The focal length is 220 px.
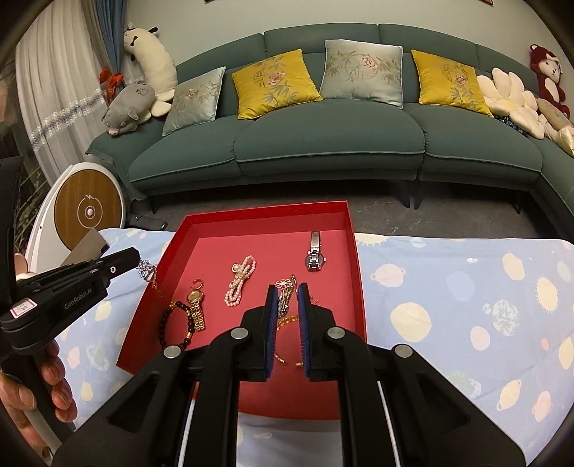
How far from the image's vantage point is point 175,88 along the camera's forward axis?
3.693 feet

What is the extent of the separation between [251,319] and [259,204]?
1.017 m

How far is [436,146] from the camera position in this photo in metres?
0.588

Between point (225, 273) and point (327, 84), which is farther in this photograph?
point (327, 84)

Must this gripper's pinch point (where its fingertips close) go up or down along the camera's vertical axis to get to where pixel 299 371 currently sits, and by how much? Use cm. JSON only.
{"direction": "down", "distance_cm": 9.4}

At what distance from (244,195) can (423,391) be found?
1.179 m

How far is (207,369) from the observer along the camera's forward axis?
54 millimetres

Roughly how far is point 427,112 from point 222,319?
0.996m

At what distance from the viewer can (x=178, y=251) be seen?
291mm

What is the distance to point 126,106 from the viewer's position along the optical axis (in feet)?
2.759

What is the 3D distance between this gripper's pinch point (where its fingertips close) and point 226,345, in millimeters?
66

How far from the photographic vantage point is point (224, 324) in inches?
9.07

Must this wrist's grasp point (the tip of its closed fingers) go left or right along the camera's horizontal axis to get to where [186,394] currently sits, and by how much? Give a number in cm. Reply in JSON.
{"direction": "left", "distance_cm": 3.5}

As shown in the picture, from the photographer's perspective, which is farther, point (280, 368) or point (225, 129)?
point (225, 129)

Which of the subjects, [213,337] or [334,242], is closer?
[213,337]

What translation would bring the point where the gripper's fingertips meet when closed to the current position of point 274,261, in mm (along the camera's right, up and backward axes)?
(-17, 0, -156)

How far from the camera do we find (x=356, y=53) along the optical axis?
77.9cm

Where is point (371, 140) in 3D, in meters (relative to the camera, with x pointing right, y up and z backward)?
(0.280, 0.308, -0.651)

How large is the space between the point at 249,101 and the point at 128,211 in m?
0.993

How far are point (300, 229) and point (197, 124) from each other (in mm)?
1095

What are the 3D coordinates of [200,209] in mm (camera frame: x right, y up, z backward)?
(-480, 131, -1159)

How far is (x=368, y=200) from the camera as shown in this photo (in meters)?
0.951

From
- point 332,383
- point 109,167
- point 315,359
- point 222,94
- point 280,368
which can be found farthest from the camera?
point 222,94

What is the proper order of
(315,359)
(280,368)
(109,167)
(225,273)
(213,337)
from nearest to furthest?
(315,359)
(280,368)
(213,337)
(225,273)
(109,167)

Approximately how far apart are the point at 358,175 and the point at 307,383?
28.77 inches

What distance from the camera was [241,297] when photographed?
0.833ft

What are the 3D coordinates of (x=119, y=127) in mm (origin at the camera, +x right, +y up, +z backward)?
(-943, 592, -866)
